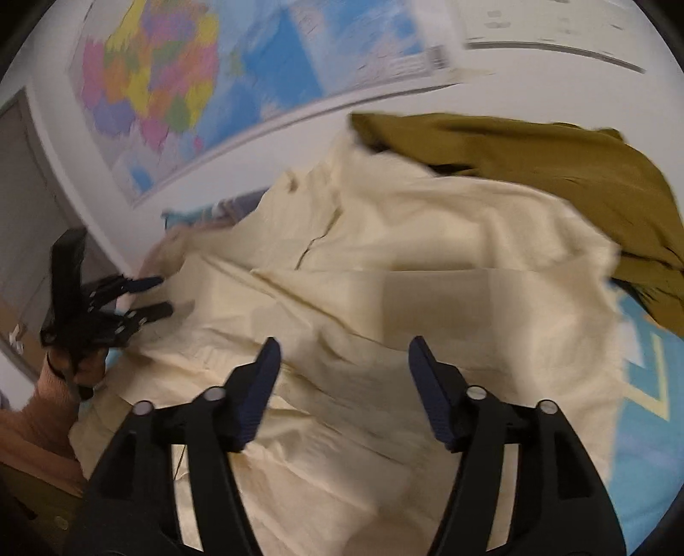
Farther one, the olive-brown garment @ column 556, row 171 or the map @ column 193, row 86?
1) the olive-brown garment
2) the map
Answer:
2)
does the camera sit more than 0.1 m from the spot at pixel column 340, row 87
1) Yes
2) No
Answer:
1)
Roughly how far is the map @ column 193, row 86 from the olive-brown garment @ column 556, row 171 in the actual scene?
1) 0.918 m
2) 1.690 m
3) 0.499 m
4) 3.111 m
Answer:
3)
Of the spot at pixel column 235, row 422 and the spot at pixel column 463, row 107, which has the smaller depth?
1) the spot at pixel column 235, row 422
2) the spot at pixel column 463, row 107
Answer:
1)
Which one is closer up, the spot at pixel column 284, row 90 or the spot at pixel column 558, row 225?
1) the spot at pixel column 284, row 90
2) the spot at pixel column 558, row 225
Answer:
2)
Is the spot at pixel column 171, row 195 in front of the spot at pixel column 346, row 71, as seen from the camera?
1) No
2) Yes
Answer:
1)
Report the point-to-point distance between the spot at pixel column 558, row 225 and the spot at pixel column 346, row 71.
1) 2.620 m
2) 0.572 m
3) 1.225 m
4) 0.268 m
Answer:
4)
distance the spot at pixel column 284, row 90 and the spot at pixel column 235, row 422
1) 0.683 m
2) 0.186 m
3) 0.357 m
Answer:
3)
